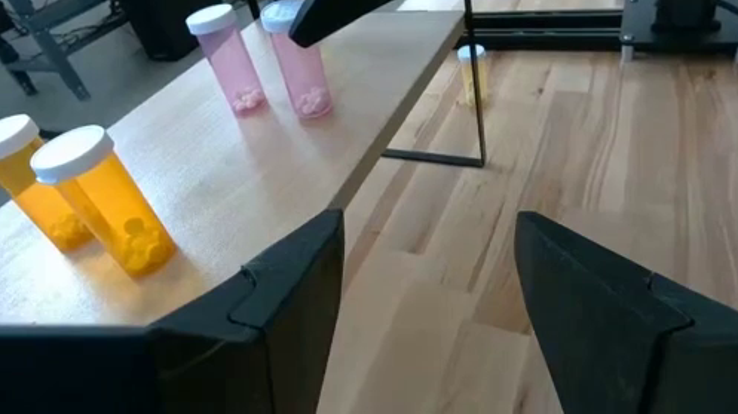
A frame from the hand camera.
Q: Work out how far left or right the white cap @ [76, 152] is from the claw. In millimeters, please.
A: Left: 123 millimeters
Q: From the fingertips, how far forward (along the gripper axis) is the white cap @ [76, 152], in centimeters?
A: 6.1 centimeters
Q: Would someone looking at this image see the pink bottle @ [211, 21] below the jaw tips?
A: No
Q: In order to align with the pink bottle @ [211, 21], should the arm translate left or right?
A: Left
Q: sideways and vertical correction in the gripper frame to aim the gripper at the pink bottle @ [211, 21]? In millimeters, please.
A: Left: 111 millimeters, up: 32 millimeters
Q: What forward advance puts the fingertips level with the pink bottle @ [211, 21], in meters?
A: 0.174 meters
